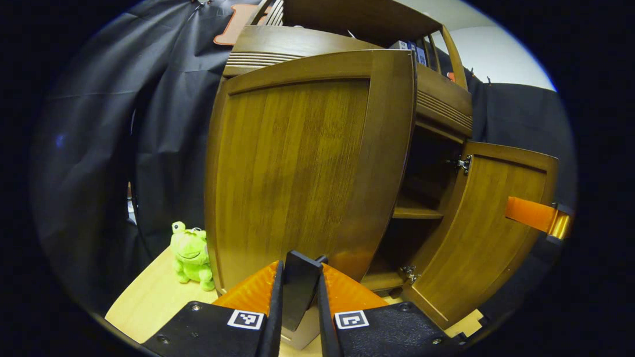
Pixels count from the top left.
Along the camera's viewing axis, point <416, 302> is 34.4cm out.
The image puts the cabinet @ <440, 102> at a depth of 27.5cm.
The depth of point <438, 198> is 40.4cm.
